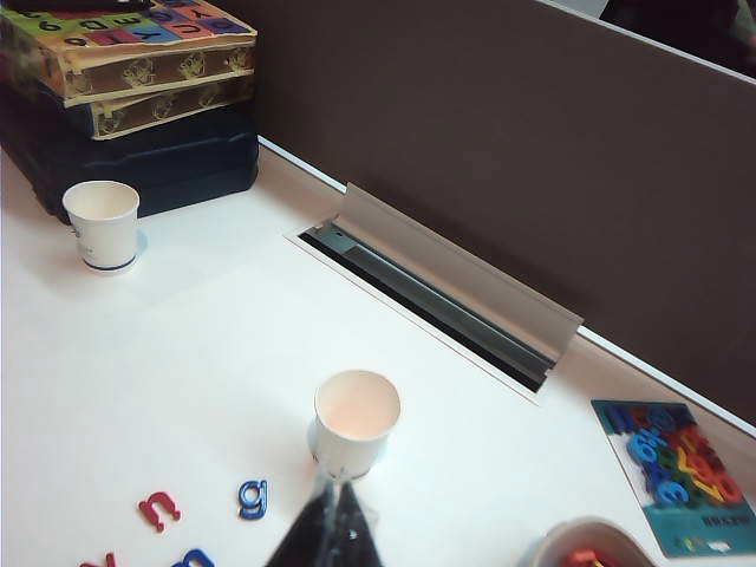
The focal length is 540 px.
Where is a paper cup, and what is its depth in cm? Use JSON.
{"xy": [100, 207], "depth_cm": 59.6}
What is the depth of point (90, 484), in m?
0.430
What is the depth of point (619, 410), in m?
0.612
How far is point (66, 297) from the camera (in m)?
0.568
